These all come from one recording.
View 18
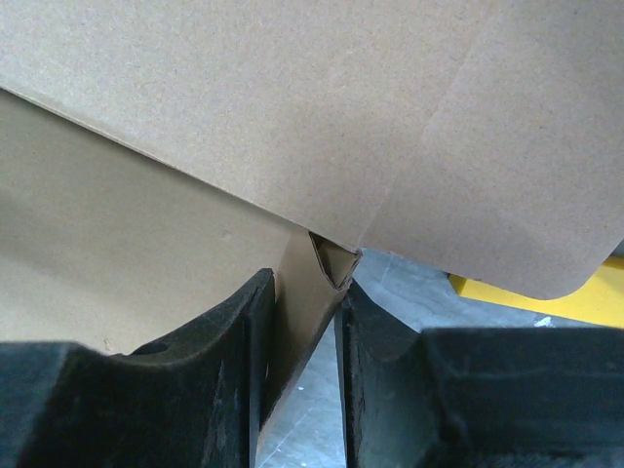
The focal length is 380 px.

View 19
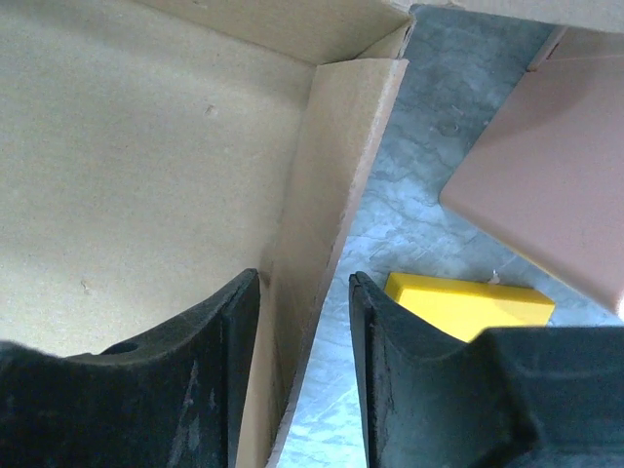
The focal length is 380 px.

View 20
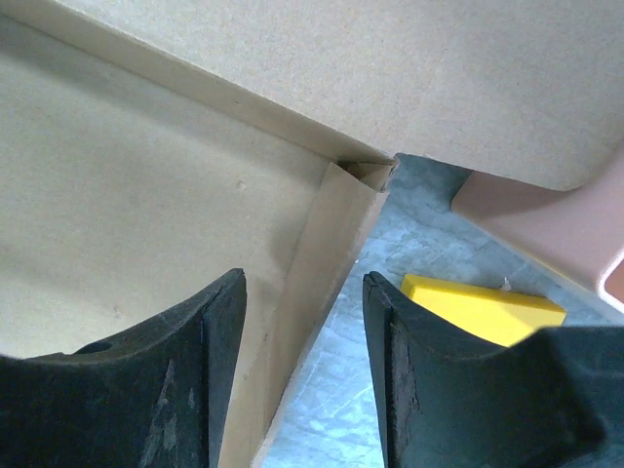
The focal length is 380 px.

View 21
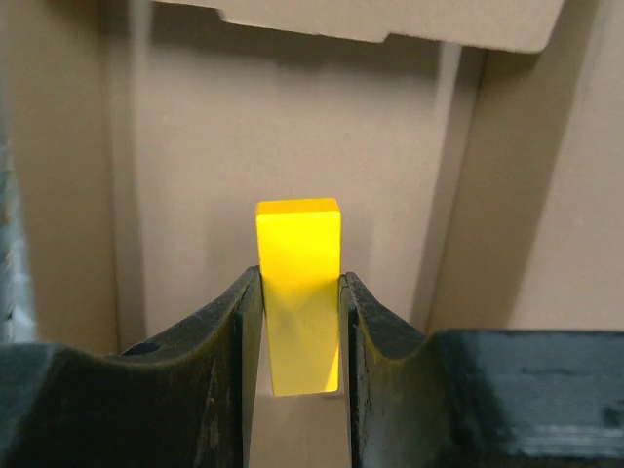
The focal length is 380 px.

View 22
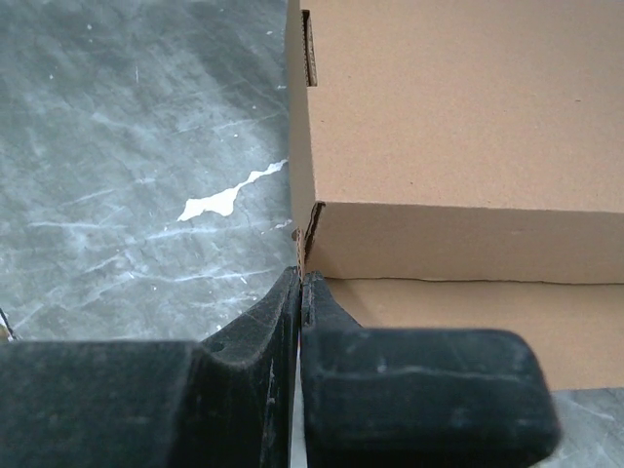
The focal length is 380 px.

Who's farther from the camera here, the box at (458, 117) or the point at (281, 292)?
the box at (458, 117)

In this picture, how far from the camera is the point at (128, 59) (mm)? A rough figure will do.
approximately 254mm

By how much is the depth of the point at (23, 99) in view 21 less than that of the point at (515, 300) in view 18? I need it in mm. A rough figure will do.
24mm

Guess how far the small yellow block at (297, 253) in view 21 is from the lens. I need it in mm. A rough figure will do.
approximately 134mm

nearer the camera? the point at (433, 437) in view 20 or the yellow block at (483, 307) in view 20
the point at (433, 437) in view 20

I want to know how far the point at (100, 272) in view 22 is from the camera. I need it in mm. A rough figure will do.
approximately 215mm

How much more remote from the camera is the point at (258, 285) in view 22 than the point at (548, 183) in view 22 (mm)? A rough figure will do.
approximately 74mm

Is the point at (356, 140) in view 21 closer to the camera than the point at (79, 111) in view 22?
yes

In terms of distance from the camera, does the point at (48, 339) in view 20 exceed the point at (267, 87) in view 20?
yes

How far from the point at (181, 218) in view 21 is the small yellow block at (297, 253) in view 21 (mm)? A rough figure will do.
approximately 101mm

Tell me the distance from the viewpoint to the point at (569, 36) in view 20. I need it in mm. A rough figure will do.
approximately 103mm

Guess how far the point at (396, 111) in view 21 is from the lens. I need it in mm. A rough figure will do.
approximately 202mm

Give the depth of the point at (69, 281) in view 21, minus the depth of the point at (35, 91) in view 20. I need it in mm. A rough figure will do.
28mm

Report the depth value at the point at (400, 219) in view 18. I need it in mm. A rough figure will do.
approximately 105mm

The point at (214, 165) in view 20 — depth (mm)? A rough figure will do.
approximately 161mm

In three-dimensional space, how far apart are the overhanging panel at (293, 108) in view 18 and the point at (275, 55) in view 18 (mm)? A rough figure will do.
approximately 12mm

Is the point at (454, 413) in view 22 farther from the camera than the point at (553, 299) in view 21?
no

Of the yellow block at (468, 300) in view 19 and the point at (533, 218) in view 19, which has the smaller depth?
the point at (533, 218) in view 19

